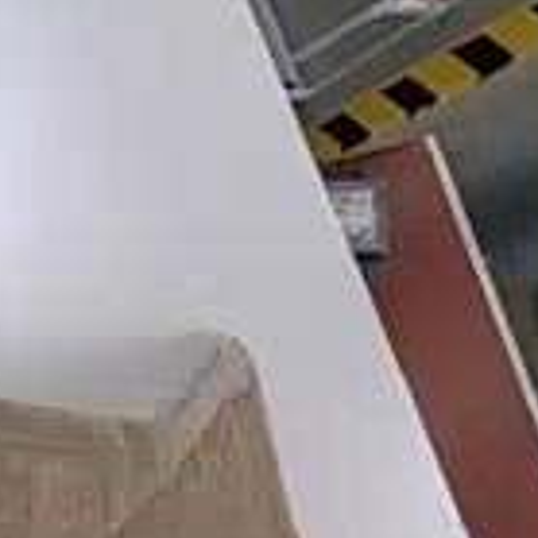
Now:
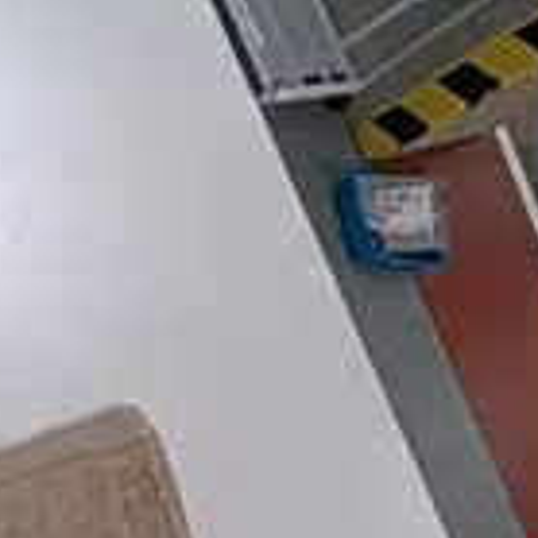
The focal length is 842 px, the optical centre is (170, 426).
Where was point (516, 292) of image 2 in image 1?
[445, 293]
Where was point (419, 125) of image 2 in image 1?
[361, 132]
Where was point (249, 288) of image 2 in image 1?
[305, 286]
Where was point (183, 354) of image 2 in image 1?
[263, 341]
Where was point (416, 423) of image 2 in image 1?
hidden
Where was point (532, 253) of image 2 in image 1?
[458, 257]
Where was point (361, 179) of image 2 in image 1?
hidden
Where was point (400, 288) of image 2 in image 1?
hidden
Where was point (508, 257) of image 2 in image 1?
[438, 260]
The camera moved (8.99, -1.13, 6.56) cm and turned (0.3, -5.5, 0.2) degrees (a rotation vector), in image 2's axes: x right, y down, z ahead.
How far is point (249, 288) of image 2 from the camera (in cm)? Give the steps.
Same point in image 1: (305, 286)
Lens distortion: small
Corrected for the turn = (305, 286) rotated by (-0.3, 5.5, -0.2) degrees = (389, 287)
Parallax in x = 389 - 249 = 140 px
Pixels from centre = 389 - 170 = 219 px
Depth = (focal length * move right - pixels from centre * move ahead) / parallax = (842 * 8.99 - 219 * 6.56) / 140 = (7569.58 - 1436.64) / 140 = 6132.94 / 140 = 43.8 cm
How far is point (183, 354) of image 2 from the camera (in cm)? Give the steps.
Same point in image 1: (263, 341)
Lens distortion: small
Corrected for the turn = (263, 341) rotated by (-0.3, 5.5, -0.2) degrees = (346, 344)
Parallax in x = 346 - 183 = 163 px
Pixels from centre = 346 - 170 = 176 px
Depth = (focal length * move right - pixels from centre * move ahead) / parallax = (842 * 8.99 - 176 * 6.56) / 163 = (7569.58 - 1154.56) / 163 = 6415.02 / 163 = 39.4 cm
